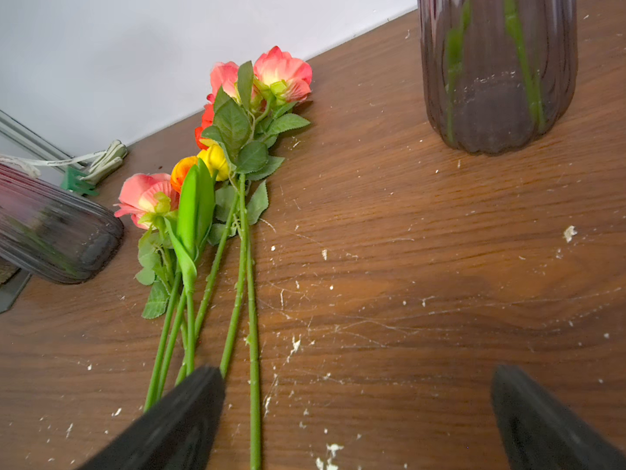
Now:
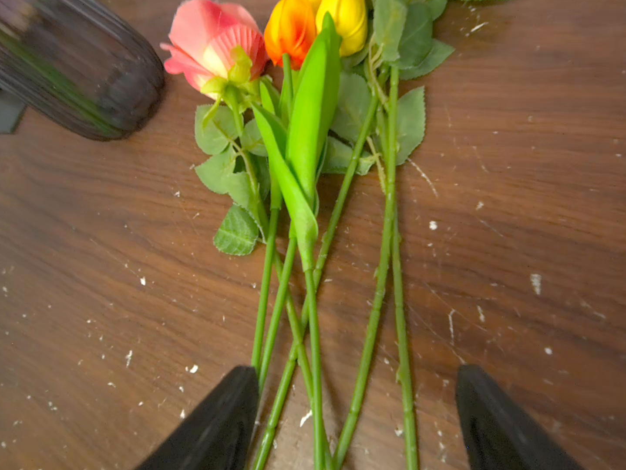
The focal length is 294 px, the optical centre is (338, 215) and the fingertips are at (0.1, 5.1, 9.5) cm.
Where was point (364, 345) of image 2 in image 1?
[228, 332]
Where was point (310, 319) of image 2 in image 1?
[193, 329]
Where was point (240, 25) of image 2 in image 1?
[162, 182]
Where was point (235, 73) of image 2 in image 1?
[160, 207]
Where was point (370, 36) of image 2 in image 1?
[234, 164]
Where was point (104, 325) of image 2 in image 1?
[54, 415]
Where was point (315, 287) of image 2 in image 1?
[199, 311]
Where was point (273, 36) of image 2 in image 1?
[174, 178]
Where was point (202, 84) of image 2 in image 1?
[139, 220]
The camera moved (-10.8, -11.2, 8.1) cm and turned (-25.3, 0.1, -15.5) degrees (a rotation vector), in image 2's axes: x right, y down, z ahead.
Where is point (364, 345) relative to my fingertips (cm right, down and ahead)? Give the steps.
Match in image 1: (228, 332)
Lens distortion: small
Without the rotation = (228, 332) rotated by (25.3, -0.1, 15.5) degrees = (224, 167)
Shift in y = 167 - 345 = -178 px
Pixels from centre = 167 - 215 = -48 px
Depth = (focal length × move down - pixels from centre × move ahead) / shift = (294 × (-11.2) - (-48) × 8.1) / (-178) = (-3292.8 - (-388.8)) / (-178) = -2904 / (-178) = 16.3 cm
Right of the camera ≈ 1.4 cm
Down from the camera ≈ 6.7 cm
From the fingertips = (right, down, depth) - fingertips = (1.4, 6.7, 16.3) - (0.1, 5.1, 9.5) = (1.3, 1.6, 6.8) cm
Between the fingers? no
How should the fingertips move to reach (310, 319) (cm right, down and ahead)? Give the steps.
Match in image 1: (193, 329)
Lens distortion: small
Without the rotation = (193, 329) rotated by (25.3, -0.1, 15.5) degrees = (191, 155)
Shift in y = 155 - 319 = -164 px
Pixels from centre = 155 - 215 = -60 px
Depth = (focal length × move down - pixels from centre × move ahead) / shift = (294 × (-11.2) - (-60) × 8.1) / (-164) = (-3292.8 - (-486)) / (-164) = -2806.8 / (-164) = 17.1 cm
Right of the camera ≈ -1.7 cm
Down from the camera ≈ 5.7 cm
From the fingertips = (right, down, depth) - fingertips = (-1.7, 5.7, 17.1) - (0.1, 5.1, 9.5) = (-1.8, 0.6, 7.6) cm
Between the fingers? no
